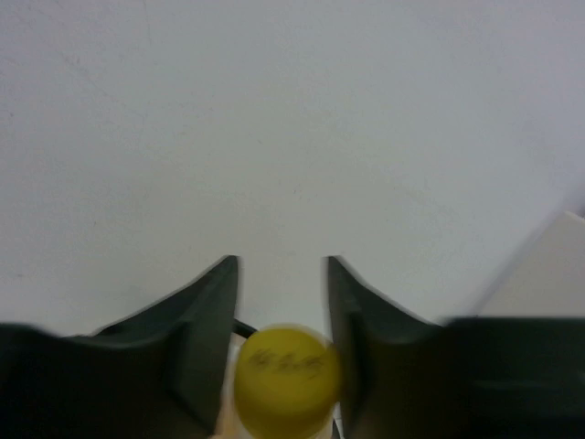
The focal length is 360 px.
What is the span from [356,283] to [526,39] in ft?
1.264

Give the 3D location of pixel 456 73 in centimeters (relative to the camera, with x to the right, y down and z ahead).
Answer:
(15.0, -14.0, 32.8)

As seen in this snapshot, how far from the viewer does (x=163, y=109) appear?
21.8 centimetres

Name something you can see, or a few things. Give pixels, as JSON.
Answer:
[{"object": "yellow-capped bottle", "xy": [286, 380]}]

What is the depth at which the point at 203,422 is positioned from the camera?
3.66 inches

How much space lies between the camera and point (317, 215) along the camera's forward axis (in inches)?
13.29

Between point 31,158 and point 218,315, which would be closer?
point 218,315

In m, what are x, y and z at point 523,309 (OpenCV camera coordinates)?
(0.404, 0.150, 0.625)

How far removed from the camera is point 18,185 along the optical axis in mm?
201

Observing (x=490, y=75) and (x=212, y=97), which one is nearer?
(x=212, y=97)

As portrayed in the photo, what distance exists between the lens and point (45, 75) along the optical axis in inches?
7.11

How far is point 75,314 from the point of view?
266 millimetres

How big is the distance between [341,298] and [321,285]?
1.024ft

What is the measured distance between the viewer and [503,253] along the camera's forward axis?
0.614m

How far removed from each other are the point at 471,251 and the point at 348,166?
0.326 meters

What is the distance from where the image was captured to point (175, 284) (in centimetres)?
29.9

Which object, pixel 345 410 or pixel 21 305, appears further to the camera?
pixel 21 305

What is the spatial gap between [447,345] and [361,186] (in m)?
0.318
